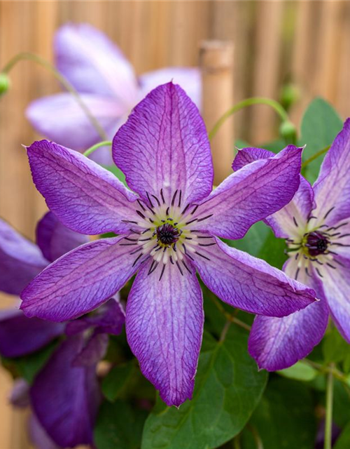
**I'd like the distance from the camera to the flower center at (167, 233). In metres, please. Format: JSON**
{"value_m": 0.300}

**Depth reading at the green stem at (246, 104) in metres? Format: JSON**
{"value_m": 0.415}

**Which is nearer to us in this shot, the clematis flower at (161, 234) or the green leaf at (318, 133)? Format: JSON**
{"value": "clematis flower"}

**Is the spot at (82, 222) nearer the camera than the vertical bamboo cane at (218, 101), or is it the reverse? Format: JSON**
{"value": "spot at (82, 222)"}

